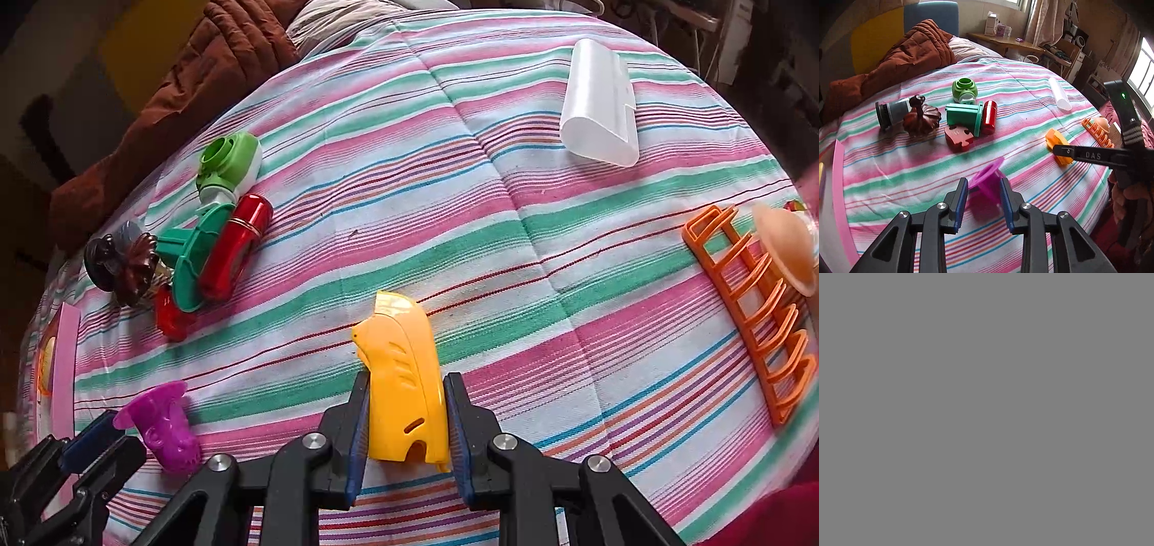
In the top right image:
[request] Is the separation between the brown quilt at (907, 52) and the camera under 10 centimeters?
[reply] No
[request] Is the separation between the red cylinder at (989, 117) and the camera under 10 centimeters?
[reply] No
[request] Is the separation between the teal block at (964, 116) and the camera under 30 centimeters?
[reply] Yes
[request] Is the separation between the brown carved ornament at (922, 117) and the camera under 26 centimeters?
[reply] Yes
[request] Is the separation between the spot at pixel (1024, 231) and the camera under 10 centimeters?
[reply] Yes
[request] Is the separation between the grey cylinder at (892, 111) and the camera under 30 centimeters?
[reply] Yes
